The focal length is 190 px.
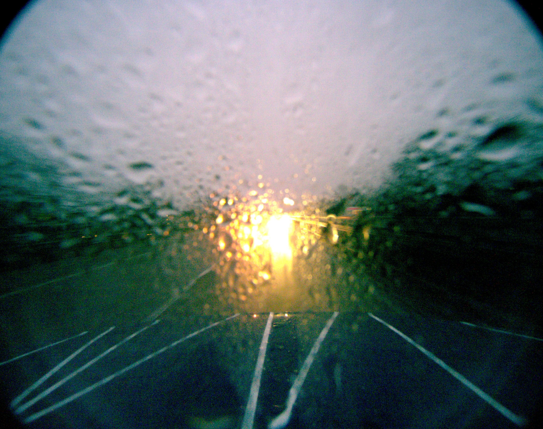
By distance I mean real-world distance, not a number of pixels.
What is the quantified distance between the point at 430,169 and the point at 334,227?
28.2 m

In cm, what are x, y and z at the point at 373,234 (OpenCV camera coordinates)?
(380, 67, 719)

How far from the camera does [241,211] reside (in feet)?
204

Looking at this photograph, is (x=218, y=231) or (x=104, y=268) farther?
(x=218, y=231)

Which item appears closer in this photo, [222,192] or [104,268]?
[104,268]

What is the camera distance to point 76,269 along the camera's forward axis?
6786 millimetres

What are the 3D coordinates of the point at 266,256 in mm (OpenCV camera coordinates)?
(-251, 1600, 7578)

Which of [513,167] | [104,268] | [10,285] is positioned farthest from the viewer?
[513,167]

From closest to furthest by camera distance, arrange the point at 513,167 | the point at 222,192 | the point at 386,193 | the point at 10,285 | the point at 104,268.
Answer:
the point at 10,285, the point at 104,268, the point at 513,167, the point at 386,193, the point at 222,192

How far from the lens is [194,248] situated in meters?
10.1

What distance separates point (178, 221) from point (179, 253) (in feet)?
122

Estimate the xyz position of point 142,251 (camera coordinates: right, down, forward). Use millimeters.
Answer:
(-6971, 1854, 10248)

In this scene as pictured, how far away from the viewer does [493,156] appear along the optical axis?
17241 millimetres

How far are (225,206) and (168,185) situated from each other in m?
25.6

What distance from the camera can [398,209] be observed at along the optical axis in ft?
105

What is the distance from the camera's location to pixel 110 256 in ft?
29.5

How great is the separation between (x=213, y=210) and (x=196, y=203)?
4251 mm

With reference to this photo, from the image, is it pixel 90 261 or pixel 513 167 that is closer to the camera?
pixel 90 261

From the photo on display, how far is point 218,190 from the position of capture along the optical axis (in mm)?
45663

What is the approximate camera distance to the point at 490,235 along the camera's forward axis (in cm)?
341

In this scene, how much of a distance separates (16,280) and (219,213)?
1598 inches

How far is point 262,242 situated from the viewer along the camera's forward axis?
11.7 m

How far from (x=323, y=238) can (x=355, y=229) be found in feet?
7.11
